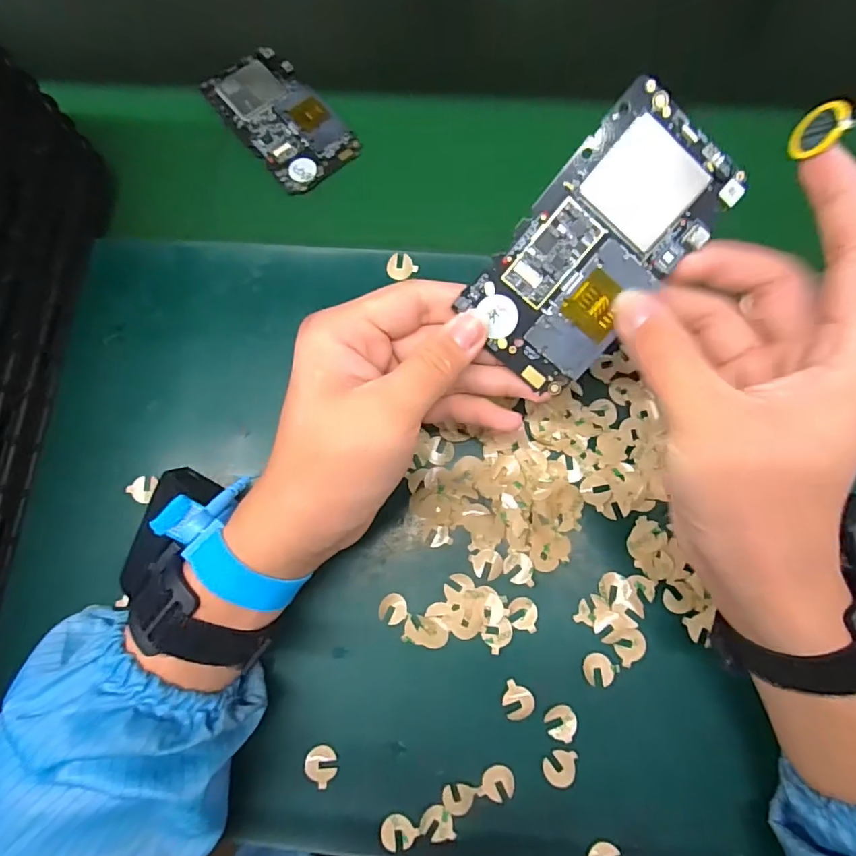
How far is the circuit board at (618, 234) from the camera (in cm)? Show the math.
Edges: (700, 130), (501, 363)
Real size ≈ 13.6 cm
Apparent size = √((700 − 501)² + (363 − 130)²) = 306 px
Focal length ≈ 500 px
Distance = focal length × real size ÷ apparent size = 500 × 13.6 ÷ 306 = 22.2 cm
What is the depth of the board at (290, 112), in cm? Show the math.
Edges: (232, 66), (330, 175)
Real size ≈ 11.1 cm
Apparent size = √((330 − 232)² + (175 − 66)²) = 147 px
Distance = focal length × real size ÷ apparent size = 500 × 11.1 ÷ 147 = 37.8 cm
